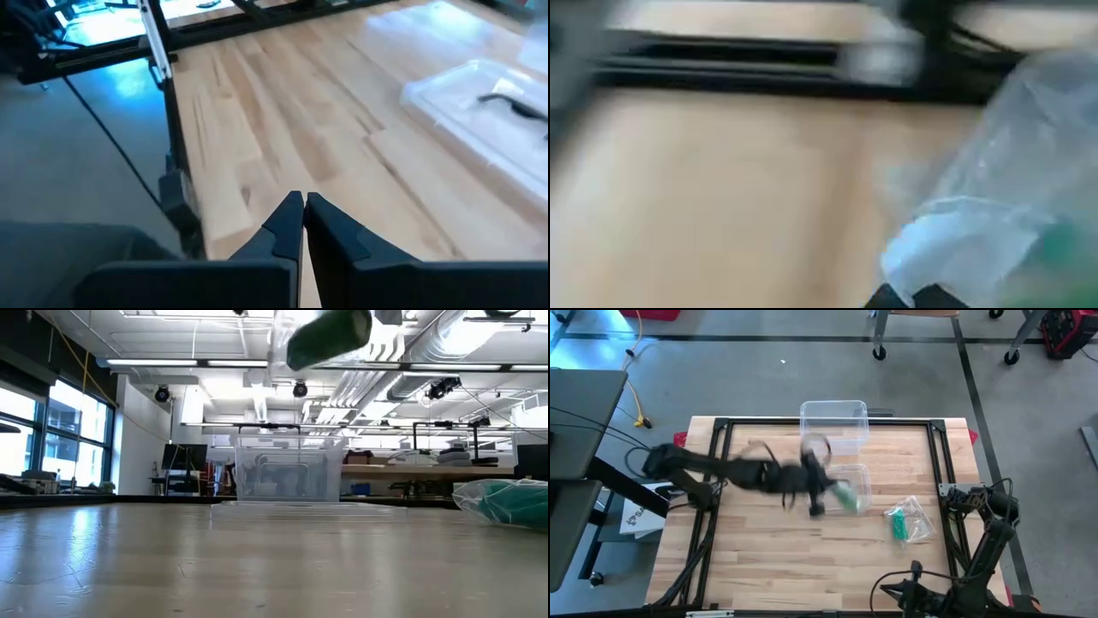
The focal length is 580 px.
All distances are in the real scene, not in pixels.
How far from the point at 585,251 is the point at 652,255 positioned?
6.1 centimetres

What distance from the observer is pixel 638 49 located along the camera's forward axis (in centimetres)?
66.3

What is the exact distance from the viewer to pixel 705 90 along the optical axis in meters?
0.620

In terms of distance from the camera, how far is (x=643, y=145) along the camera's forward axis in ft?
1.868

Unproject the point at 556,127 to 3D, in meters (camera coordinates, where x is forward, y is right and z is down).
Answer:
(0.605, -0.272, -0.025)

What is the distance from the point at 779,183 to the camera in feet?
1.680

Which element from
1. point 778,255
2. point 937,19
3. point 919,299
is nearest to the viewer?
point 919,299

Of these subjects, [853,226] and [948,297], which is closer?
[948,297]

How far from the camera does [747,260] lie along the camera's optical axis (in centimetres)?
45.6

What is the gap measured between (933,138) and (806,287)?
7.36 inches

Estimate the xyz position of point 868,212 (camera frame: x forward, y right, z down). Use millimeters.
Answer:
(476, 36, 49)

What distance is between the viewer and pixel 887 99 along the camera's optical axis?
1.879 feet

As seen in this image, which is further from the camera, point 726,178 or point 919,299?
point 726,178

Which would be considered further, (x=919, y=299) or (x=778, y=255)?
(x=778, y=255)

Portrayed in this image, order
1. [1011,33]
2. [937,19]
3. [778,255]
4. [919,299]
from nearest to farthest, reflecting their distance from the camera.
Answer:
[919,299] < [778,255] < [937,19] < [1011,33]

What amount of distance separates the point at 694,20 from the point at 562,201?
27.0cm

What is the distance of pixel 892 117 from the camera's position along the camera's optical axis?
1.825 ft

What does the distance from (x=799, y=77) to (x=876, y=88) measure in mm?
79

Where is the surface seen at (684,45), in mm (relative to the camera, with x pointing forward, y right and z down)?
(654, -151, -117)

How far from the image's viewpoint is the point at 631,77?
63.6 centimetres

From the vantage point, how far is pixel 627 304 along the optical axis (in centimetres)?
44.0

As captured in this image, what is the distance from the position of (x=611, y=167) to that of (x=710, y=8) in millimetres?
251

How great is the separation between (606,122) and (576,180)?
0.078 m
